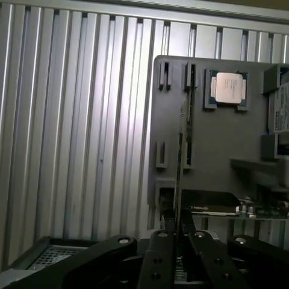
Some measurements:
the square silver processor seen at (x=229, y=89) z-depth = 32.2 centimeters.
distance camera to the point at (x=65, y=45) = 34.5 centimeters.
d(the square silver processor seen at (x=229, y=89), the tray seen at (x=223, y=145)) = 7.9 centimeters.
depth reading for the tray seen at (x=223, y=145) = 33.4 centimeters.
